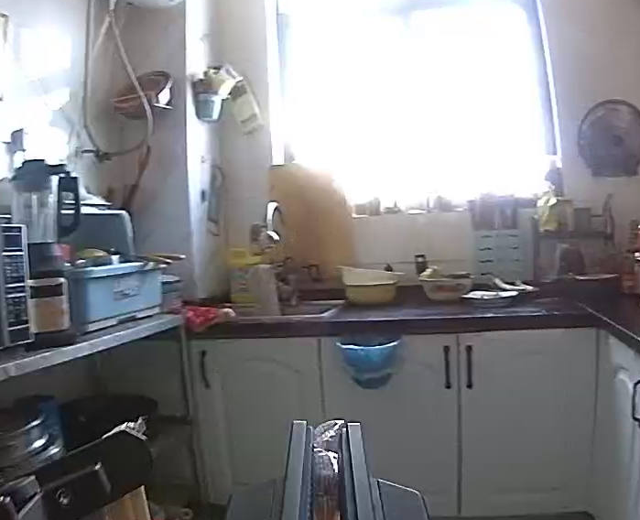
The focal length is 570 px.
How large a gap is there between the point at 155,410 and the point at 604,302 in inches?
54.92

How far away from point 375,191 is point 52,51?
1.34 metres

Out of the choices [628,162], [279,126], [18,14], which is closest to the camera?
[18,14]

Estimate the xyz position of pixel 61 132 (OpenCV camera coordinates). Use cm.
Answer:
(-86.6, -44.2, 172.3)

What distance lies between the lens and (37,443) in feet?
3.46

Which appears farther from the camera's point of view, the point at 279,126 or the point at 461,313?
the point at 279,126

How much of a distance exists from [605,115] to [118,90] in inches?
71.29

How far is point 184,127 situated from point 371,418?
4.060 ft

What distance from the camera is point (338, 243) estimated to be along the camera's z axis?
7.146 feet

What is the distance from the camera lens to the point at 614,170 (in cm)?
188.8

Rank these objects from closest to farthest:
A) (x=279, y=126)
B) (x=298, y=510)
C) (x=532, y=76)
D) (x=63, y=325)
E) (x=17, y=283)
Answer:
1. (x=298, y=510)
2. (x=17, y=283)
3. (x=63, y=325)
4. (x=532, y=76)
5. (x=279, y=126)

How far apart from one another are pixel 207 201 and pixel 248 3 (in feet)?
3.03

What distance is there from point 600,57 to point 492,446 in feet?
5.01

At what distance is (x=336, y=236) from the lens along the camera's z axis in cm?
218.2

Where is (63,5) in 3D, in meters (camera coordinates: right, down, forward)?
(-0.893, -0.909, 1.683)

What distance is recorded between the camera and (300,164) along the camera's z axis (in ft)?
7.40

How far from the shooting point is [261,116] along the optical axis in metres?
2.27

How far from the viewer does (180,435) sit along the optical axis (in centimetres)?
167.4

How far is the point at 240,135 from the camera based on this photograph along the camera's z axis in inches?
89.80

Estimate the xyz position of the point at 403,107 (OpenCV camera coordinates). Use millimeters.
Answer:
(336, -624, 2221)

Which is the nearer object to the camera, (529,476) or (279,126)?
(529,476)

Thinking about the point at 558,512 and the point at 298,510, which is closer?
the point at 298,510

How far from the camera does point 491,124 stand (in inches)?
83.80
